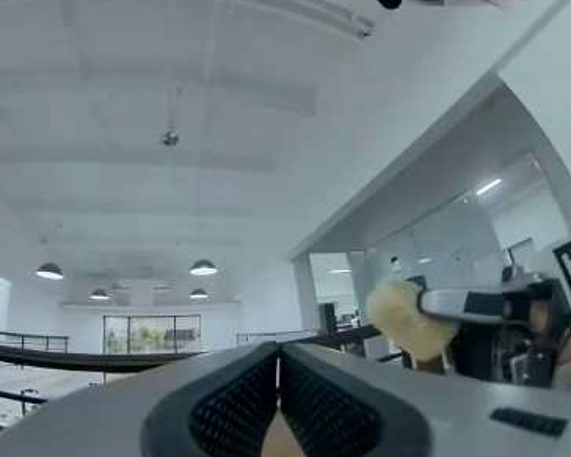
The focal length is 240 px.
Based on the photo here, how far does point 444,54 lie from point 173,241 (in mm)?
6371

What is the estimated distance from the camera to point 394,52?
172.9 centimetres

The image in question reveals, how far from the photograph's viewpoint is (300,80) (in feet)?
8.79

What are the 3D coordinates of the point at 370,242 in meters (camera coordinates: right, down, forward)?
(1.822, 0.302, 4.903)

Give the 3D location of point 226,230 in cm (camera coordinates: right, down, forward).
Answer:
(-147.9, 4.1, 583.7)

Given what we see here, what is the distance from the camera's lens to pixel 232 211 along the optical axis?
208.14 inches

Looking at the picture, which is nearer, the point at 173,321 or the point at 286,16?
the point at 286,16

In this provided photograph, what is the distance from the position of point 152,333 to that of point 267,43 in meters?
7.30

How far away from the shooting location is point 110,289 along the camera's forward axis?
234.88 inches

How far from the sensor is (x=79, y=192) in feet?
12.17

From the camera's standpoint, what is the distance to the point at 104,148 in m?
3.03

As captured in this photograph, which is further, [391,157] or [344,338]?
[391,157]

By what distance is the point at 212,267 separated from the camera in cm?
451.1

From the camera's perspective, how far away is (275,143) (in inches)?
145.87

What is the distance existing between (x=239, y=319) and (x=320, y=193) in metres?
5.16

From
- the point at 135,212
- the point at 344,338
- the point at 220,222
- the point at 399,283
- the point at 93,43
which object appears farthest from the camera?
the point at 220,222

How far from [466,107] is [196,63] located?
2.62m

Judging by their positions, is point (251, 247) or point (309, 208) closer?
point (309, 208)

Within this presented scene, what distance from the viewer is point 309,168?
10.570ft

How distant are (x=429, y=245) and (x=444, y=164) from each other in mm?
1659

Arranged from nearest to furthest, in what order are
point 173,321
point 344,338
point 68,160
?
point 344,338 → point 68,160 → point 173,321

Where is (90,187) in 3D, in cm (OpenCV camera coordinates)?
(-371.8, -78.1, 369.0)

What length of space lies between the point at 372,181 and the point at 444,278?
96.37 inches
